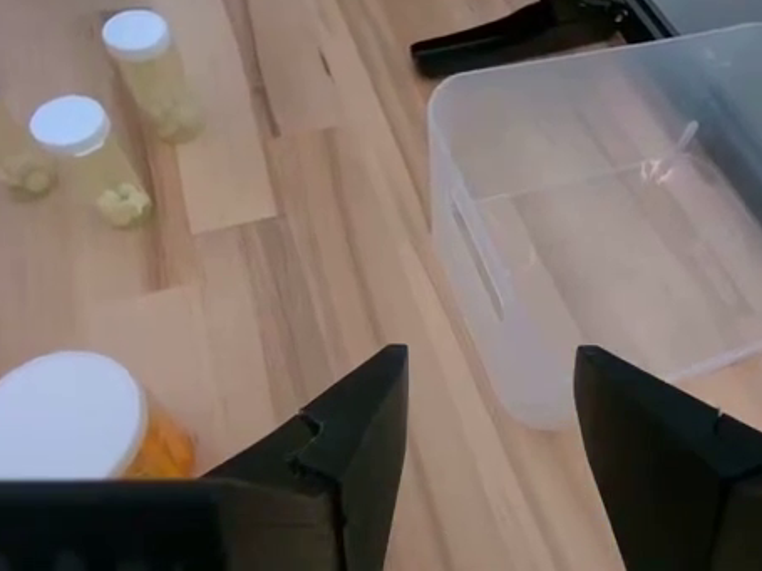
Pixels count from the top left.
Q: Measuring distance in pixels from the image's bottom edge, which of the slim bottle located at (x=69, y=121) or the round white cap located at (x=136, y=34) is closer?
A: The slim bottle
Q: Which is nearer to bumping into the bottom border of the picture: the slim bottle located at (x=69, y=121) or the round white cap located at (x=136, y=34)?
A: The slim bottle
